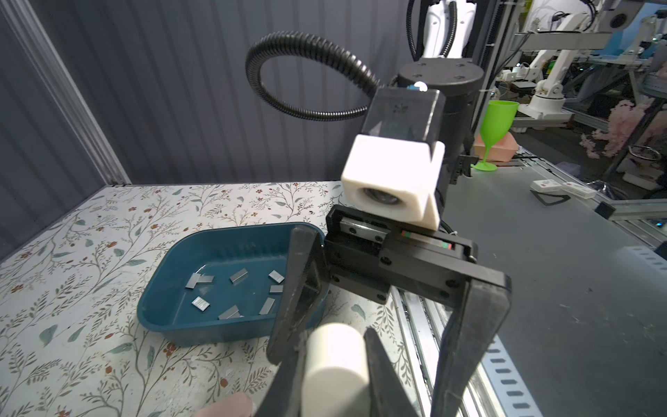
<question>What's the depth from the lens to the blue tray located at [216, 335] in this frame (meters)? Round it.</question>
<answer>0.29 m.</answer>
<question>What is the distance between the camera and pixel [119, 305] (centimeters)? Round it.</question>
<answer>Roughly 36 cm.</answer>
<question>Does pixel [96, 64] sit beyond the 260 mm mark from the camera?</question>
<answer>yes</answer>
